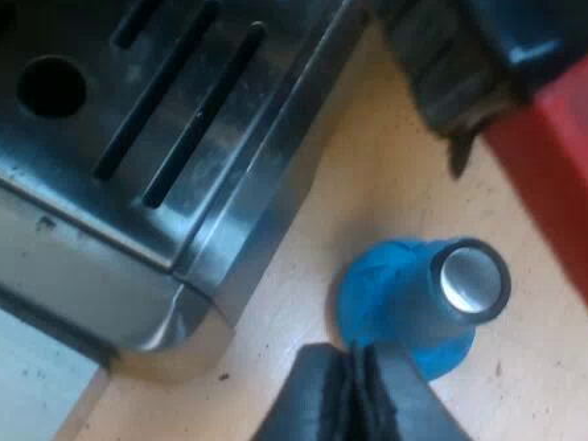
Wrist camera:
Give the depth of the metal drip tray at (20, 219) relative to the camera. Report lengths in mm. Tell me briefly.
The metal drip tray at (20, 219) sits about 220 mm away.

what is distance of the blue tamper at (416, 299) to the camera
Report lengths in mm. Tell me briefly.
Depth: 231 mm.

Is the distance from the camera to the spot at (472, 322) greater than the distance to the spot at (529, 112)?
yes

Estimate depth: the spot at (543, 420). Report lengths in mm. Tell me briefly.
286 mm, roughly.

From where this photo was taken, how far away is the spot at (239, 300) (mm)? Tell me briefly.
Its depth is about 250 mm.

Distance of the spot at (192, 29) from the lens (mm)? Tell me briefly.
Maybe 240 mm.

